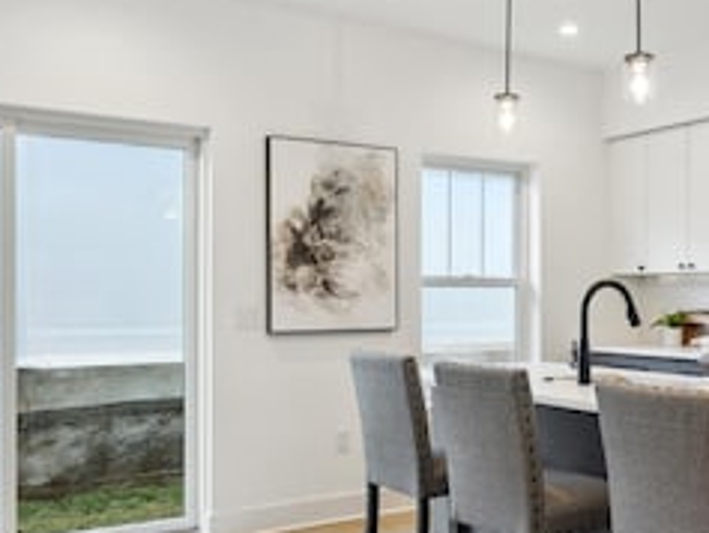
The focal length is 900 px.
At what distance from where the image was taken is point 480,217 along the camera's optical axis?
5.66 meters

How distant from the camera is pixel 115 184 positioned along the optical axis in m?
4.68

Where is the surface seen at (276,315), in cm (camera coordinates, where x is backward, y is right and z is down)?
(-478, -38, 26)

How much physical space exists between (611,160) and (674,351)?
1.42 meters

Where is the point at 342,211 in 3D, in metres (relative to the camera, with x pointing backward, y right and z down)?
(-4.97, -0.04, -0.30)

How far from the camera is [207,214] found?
4.71m

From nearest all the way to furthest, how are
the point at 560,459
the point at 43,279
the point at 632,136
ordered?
1. the point at 560,459
2. the point at 43,279
3. the point at 632,136

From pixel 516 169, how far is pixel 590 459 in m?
2.96

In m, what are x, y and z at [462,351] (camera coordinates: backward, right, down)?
(-5.54, 0.69, 0.53)

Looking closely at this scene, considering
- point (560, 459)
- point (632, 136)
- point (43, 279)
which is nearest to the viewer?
point (560, 459)

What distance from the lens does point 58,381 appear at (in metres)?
4.52

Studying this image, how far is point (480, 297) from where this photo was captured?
5.65m

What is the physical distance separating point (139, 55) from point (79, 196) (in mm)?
734

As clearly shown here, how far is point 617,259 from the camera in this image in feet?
19.3

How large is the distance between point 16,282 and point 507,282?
9.26 feet

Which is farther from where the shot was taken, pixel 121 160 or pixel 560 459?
pixel 121 160

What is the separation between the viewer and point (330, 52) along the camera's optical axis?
5.00 m

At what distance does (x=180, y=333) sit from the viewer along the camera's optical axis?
480cm

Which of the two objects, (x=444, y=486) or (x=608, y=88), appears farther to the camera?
(x=608, y=88)

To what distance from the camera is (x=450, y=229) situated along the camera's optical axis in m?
5.53

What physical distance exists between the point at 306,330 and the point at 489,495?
2.22 m

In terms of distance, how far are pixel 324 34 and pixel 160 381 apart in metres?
2.03

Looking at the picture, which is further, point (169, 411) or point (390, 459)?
point (169, 411)
